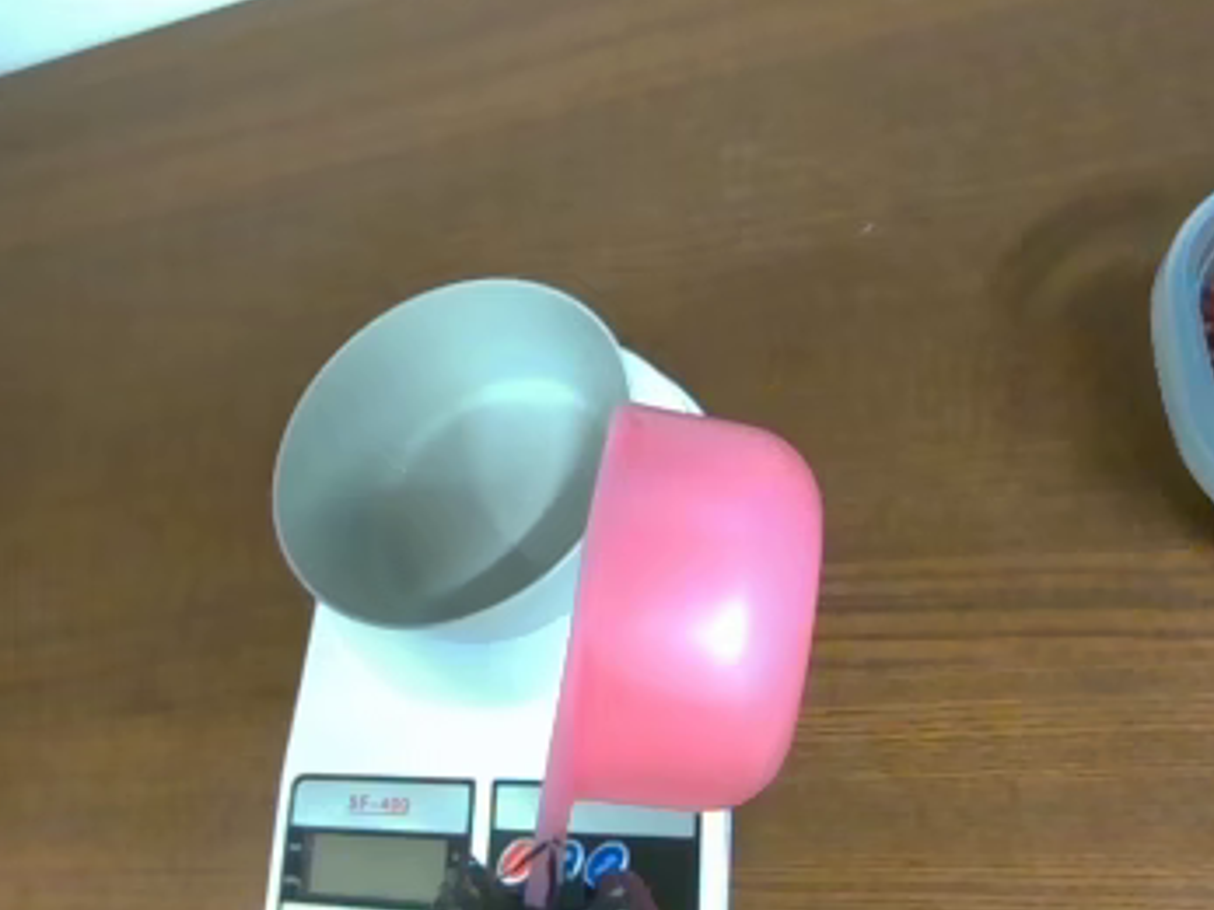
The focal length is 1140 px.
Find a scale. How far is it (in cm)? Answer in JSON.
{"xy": [421, 708], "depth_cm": 38.0}
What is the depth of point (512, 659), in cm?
36.3
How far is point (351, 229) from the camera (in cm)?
53.6
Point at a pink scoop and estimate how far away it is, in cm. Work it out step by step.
Pixel: (701, 547)
Edge pixels: (662, 805), (726, 422)
Apparent span = sqrt((726 - 662)^2 + (805 - 422)^2) = 388 px
Actual span: about 3.9 cm
Distance from the camera = focal length * actual span / apparent span = 1140 * 3.9 / 388 = 11.5 cm
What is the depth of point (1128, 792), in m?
0.319
